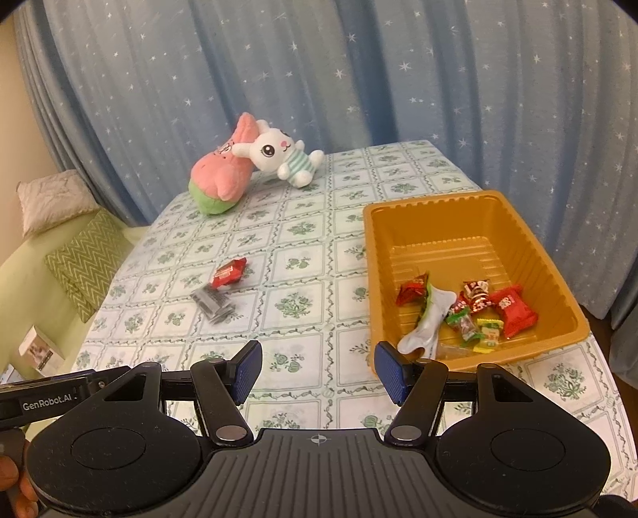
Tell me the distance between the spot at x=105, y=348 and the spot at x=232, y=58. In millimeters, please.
~849 millimeters
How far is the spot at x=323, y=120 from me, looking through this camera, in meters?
Its depth is about 0.797 meters.
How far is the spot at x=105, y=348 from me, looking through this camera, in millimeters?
I'd estimate 423 millimeters.
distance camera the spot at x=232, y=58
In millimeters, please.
Its depth is about 708 millimeters.
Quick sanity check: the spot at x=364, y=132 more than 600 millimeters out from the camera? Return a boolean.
True
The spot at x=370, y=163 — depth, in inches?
Roughly 27.1 inches.
